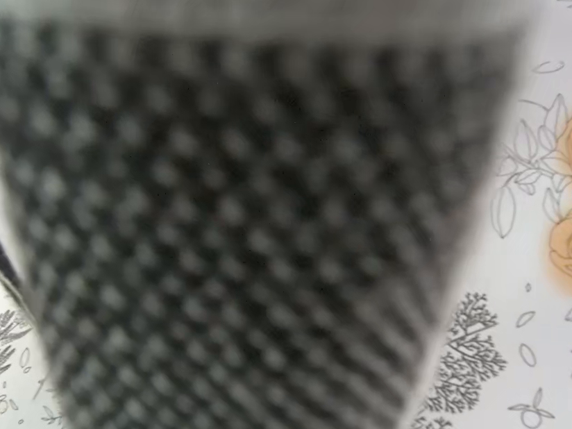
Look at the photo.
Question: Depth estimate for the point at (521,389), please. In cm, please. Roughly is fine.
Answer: 18 centimeters

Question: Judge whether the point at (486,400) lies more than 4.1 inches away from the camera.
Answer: yes

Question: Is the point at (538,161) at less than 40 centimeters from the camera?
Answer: yes

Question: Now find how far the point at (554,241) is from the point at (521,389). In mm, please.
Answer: 55 millimeters

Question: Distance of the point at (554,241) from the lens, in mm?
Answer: 198 millimeters

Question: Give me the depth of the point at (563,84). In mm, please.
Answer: 224 millimeters

